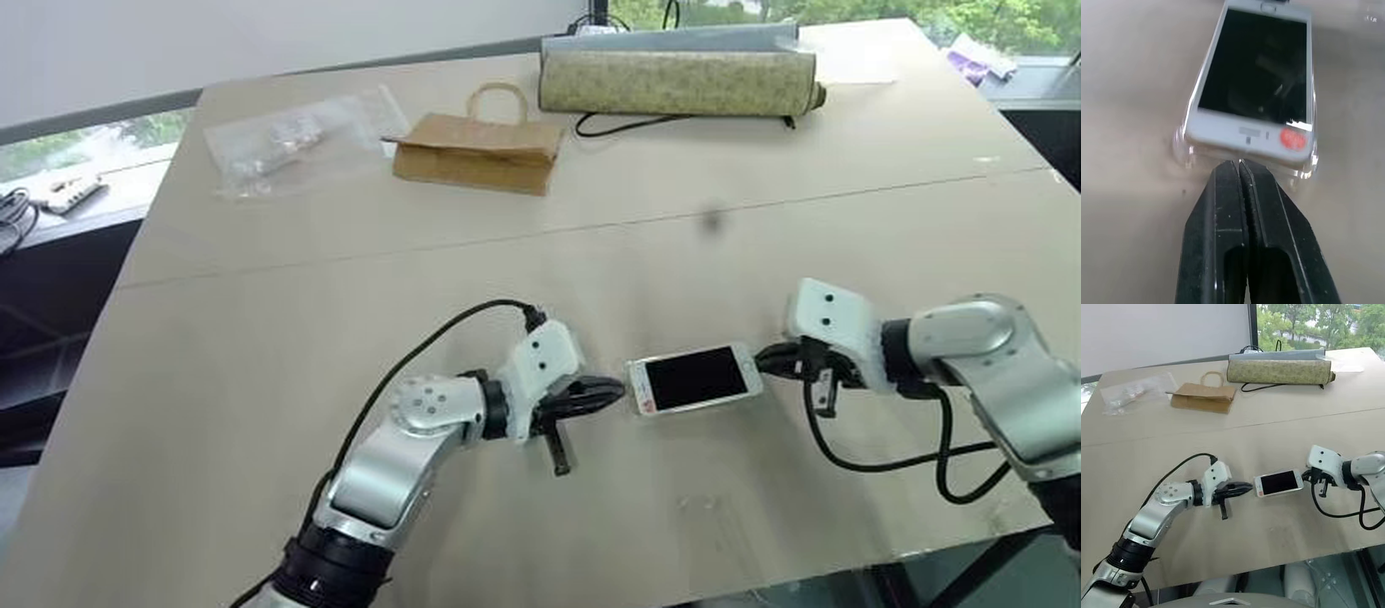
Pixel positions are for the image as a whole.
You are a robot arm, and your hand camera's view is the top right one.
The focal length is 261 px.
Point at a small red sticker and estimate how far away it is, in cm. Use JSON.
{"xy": [1292, 139], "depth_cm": 10.8}
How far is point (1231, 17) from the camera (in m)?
0.147
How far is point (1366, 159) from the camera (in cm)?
11.4
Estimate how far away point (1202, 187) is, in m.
0.099
